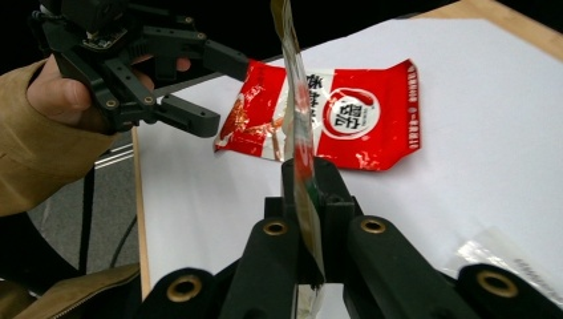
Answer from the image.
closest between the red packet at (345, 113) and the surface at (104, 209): the red packet at (345, 113)
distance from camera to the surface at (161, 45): 9.0 in
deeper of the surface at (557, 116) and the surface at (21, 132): the surface at (557, 116)
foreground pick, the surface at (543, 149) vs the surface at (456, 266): the surface at (456, 266)
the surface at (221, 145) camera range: 12.6 in
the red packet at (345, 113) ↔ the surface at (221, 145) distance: 5.8 in
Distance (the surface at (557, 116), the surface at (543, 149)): 2.0 in
